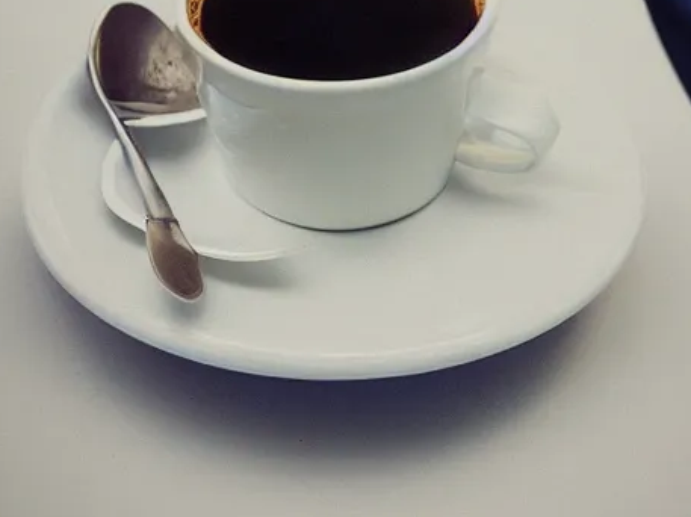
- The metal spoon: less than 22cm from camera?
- No
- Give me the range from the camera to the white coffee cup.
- About 40.4cm
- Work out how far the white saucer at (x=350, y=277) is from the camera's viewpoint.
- About 41.1cm
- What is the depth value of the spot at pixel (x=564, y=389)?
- About 40.7cm
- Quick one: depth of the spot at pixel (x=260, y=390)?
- About 40.6cm
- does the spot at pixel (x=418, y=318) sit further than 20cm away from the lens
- Yes
